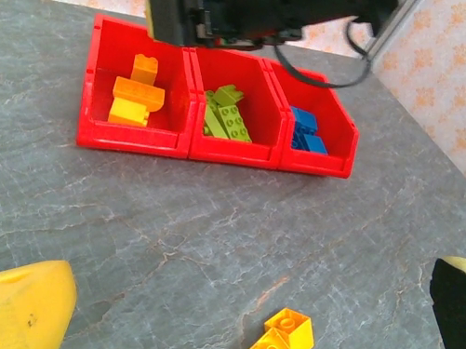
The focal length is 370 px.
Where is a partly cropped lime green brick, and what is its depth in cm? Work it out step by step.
Pixel: (226, 95)
Endpoints: (219, 87), (235, 103)
Size in the image = √((235 − 219)² + (103 − 87)²) = 23 px
Actual size ≈ 3.3 cm
Depth = focal length × actual size / size in the image = 370 × 3.3 / 23 = 53.1 cm
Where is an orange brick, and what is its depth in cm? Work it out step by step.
Pixel: (148, 95)
Endpoints: (114, 86), (163, 102)
Size in the image = √((163 − 114)² + (102 − 86)²) = 52 px
Actual size ≈ 6.3 cm
Depth = focal length × actual size / size in the image = 370 × 6.3 / 52 = 44.8 cm
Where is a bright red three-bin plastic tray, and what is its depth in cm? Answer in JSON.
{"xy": [189, 72], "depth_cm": 45.2}
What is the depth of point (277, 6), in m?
0.25
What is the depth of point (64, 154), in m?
0.39
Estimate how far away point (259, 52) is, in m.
0.75
